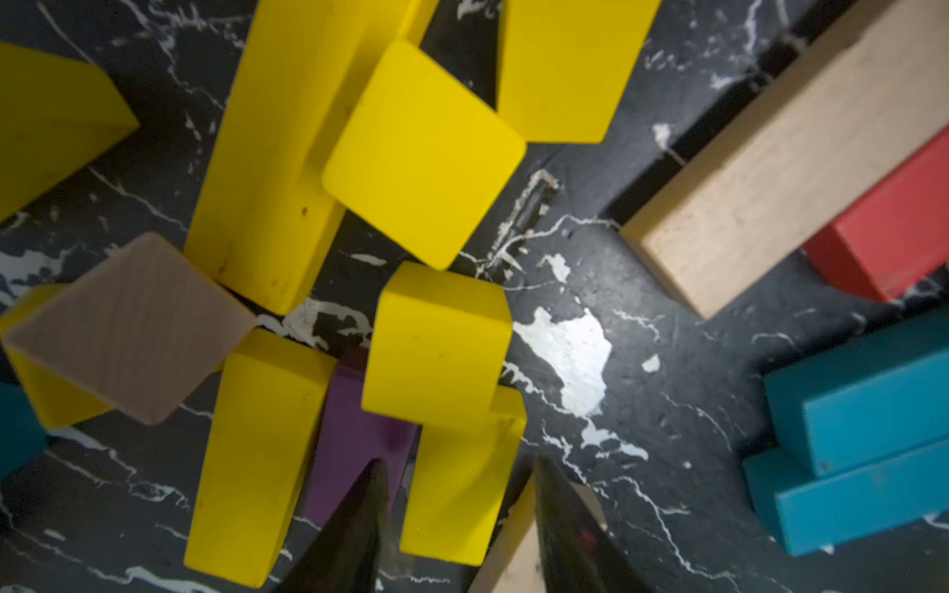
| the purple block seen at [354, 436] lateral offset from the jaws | left by 0.033 m |
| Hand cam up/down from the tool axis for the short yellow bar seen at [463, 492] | down |
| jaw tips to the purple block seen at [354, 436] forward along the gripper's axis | 0.009 m |
